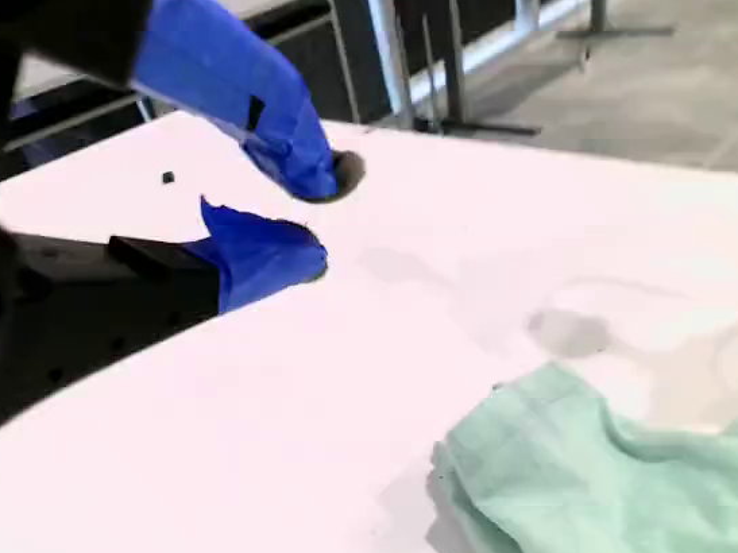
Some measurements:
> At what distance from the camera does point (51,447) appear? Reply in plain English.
In camera coordinates, point (51,447) has a depth of 36.6 centimetres.
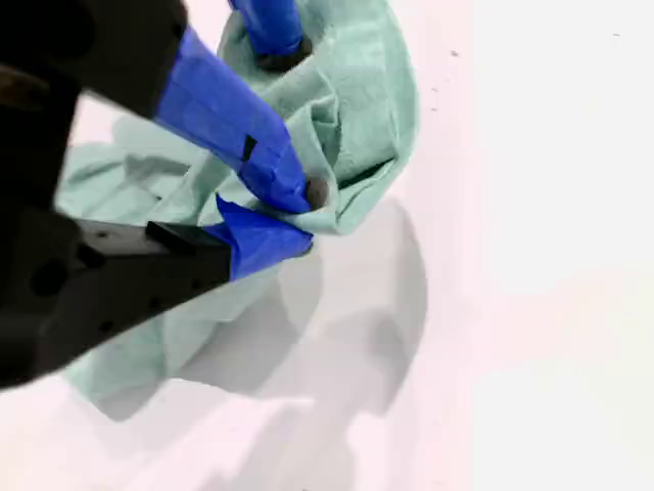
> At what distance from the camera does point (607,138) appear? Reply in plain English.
In camera coordinates, point (607,138) has a depth of 20.3 centimetres.
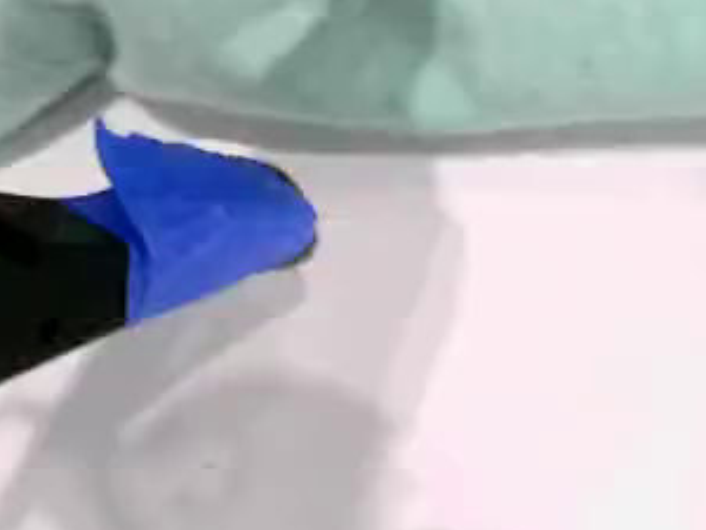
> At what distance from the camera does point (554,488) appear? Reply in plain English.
In camera coordinates, point (554,488) has a depth of 14.0 centimetres.
